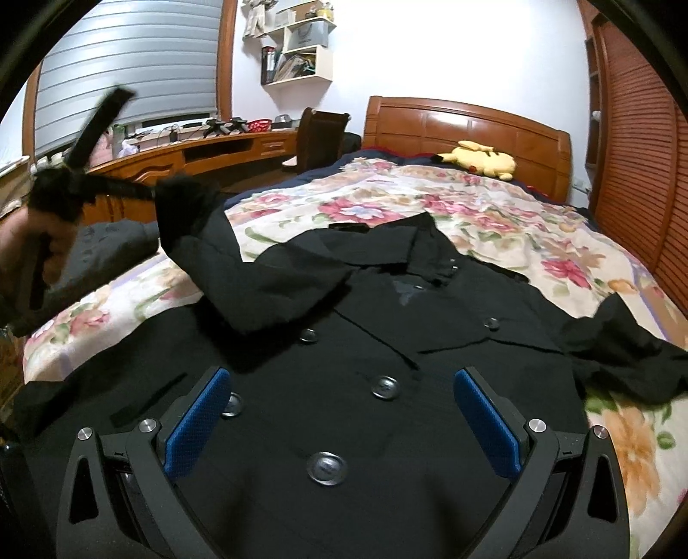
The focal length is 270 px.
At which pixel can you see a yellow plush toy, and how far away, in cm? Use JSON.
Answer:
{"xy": [477, 158], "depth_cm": 119.4}

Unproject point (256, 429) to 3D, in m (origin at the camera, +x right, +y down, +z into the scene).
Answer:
(-0.059, 0.094, 0.163)

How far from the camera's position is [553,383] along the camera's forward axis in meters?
0.183

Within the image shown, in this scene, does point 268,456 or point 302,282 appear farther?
point 302,282

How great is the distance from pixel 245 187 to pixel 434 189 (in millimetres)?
944

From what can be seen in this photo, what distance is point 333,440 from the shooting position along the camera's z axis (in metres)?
0.158

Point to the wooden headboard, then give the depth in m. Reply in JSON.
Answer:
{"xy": [465, 120], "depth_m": 1.275}

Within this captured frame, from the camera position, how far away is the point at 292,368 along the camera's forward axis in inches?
8.51

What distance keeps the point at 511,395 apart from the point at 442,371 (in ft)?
0.225

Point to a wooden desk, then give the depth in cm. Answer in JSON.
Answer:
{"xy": [172, 158], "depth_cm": 92.1}

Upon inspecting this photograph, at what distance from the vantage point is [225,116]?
1.451 metres

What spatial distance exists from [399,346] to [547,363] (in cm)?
15.8

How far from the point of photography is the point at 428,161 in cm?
129.9

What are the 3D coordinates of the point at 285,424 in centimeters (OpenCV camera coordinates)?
(-3.9, 9.0, 16.9)

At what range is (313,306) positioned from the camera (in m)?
0.283

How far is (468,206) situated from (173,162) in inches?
48.20

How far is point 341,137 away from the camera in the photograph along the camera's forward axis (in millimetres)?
1373

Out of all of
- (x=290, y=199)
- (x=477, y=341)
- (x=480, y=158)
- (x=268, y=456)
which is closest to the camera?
(x=268, y=456)

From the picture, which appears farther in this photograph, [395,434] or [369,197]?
[369,197]

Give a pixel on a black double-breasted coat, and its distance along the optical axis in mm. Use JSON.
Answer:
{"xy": [344, 353], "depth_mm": 235}

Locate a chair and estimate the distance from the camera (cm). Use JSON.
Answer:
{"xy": [318, 137], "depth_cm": 119.1}

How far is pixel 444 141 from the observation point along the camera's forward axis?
54.21 inches
